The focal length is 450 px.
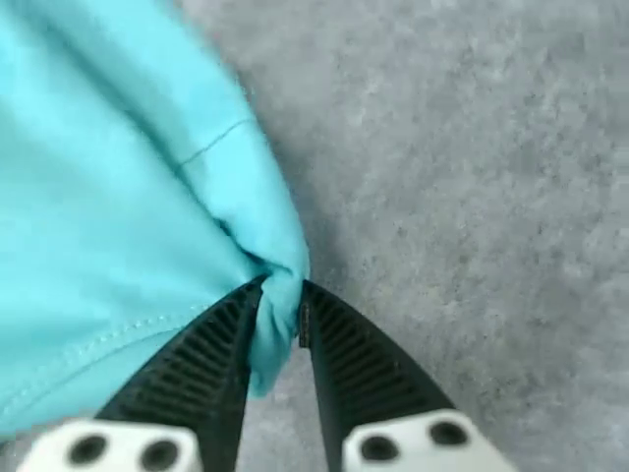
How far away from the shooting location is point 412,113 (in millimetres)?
134

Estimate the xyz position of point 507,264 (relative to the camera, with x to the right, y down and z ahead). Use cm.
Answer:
(6.5, 1.1, 14.7)

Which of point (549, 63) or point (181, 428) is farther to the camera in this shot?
point (549, 63)

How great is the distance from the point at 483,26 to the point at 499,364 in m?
0.109

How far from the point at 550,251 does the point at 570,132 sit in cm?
3.8

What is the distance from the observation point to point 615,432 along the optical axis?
0.164 meters

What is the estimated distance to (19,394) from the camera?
5.11 inches

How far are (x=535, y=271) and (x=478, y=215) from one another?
1.10 inches

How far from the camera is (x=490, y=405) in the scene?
0.523 ft

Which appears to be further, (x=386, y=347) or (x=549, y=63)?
(x=549, y=63)

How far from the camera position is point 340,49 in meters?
0.128

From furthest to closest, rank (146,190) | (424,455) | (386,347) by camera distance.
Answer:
(146,190), (386,347), (424,455)

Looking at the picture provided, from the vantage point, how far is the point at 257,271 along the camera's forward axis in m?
0.131

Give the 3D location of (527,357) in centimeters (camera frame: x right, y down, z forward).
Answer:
(7.6, 4.4, 15.5)

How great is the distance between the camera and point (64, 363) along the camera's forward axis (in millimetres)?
130

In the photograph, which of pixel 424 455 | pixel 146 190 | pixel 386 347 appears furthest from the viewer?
pixel 146 190

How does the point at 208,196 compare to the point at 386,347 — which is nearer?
the point at 386,347

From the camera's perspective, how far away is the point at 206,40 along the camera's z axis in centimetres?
12.3

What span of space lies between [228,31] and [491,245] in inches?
4.07

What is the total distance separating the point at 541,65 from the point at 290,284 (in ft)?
0.321

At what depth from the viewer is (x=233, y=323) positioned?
0.109 meters

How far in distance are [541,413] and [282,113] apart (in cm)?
13.9

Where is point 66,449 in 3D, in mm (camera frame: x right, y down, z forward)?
(-38, 35, 71)
